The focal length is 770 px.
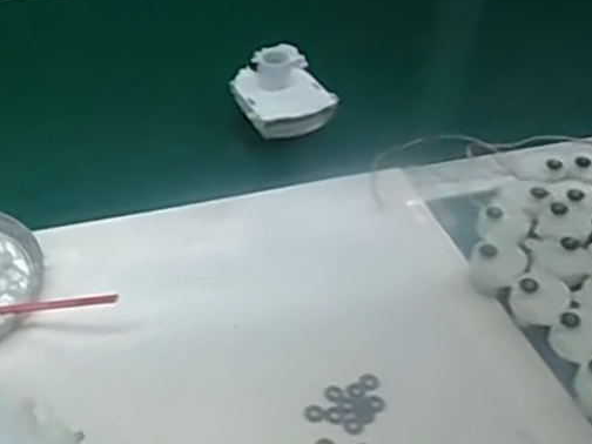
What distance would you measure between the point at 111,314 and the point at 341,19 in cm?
66.1

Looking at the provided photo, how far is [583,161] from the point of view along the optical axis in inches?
22.82

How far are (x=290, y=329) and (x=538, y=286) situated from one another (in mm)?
148

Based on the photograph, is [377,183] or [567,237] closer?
[567,237]

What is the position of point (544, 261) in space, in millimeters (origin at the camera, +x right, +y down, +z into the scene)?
(149, 24, 514)

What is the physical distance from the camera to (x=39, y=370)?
465mm

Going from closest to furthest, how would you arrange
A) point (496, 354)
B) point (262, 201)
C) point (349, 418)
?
point (349, 418)
point (496, 354)
point (262, 201)

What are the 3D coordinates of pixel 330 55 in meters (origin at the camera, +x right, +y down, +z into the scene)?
(0.041, -0.222, 1.059)

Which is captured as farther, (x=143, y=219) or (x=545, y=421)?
(x=143, y=219)

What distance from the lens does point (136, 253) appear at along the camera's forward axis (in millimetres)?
508

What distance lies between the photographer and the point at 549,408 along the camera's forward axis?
1.517ft

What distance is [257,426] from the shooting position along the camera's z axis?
1.499ft

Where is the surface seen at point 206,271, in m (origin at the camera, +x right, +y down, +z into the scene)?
(-0.060, 0.033, 0.502)

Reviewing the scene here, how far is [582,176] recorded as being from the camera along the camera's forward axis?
58.1 centimetres

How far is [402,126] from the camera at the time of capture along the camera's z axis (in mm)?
1077

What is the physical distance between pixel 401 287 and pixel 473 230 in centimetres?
6.8

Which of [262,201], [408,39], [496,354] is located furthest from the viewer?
[408,39]

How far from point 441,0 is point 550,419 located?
65.5 cm

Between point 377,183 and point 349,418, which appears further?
point 377,183

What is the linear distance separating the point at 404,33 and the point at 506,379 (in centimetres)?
63.9

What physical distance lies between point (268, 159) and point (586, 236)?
674 mm

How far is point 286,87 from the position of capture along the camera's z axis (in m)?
0.630

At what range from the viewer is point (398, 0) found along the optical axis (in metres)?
1.004
